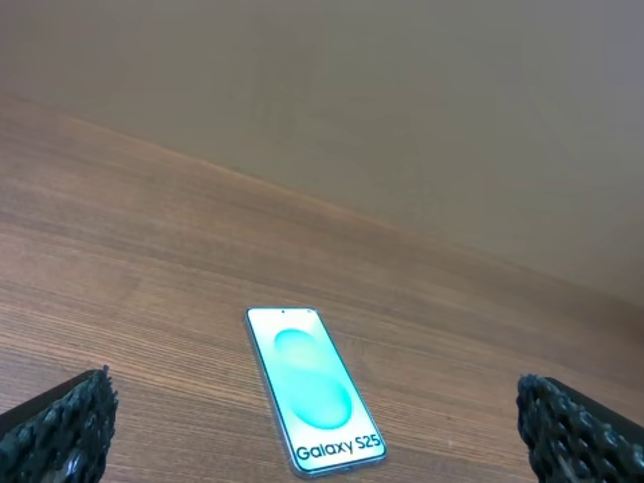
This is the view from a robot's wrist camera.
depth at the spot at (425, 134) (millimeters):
584
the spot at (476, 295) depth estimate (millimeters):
556
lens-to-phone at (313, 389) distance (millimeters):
319
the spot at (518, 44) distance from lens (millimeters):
528
